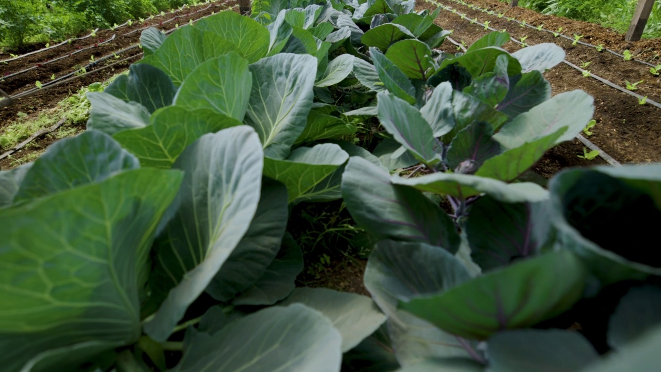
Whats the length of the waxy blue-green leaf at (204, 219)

29.7 centimeters

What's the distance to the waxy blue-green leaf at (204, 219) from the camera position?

55.0 centimeters

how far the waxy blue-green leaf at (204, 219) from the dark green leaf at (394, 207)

25.7 centimeters

